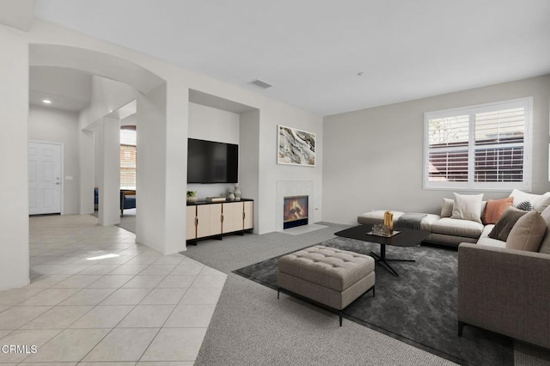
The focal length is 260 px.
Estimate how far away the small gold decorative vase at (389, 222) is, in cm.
320.5
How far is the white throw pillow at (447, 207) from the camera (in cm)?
463.5
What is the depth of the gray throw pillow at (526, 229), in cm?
189.8
